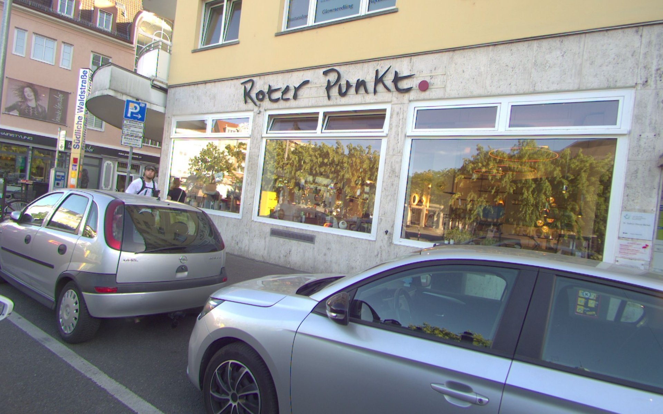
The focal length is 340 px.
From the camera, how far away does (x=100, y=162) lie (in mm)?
23989

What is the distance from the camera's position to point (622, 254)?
187 inches

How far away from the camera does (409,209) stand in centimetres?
681

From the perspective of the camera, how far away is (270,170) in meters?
8.54

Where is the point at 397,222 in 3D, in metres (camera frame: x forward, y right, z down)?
(6.43, 1.22, 0.10)

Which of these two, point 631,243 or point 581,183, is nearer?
point 631,243

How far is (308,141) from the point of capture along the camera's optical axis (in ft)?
26.3

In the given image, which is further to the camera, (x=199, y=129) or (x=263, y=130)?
(x=199, y=129)

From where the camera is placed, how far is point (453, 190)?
11.4 m

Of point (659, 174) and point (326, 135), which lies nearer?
point (659, 174)

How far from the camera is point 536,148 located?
6.15 meters

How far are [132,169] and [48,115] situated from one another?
594cm

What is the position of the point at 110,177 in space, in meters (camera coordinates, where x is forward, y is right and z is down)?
(24.16, -15.76, -2.67)

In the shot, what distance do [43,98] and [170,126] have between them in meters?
18.5

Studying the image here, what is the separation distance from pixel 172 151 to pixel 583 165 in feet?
39.1

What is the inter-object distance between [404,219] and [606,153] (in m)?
4.44

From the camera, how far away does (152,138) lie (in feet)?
52.1

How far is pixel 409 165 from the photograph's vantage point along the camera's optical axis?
6.37 meters

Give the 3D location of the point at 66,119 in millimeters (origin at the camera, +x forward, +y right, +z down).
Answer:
(22410, -17549, -6158)

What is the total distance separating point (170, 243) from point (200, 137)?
636 centimetres

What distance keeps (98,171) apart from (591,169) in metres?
27.7

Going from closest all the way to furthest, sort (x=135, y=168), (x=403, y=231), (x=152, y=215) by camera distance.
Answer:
1. (x=152, y=215)
2. (x=403, y=231)
3. (x=135, y=168)

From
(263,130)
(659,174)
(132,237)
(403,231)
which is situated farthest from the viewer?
(263,130)
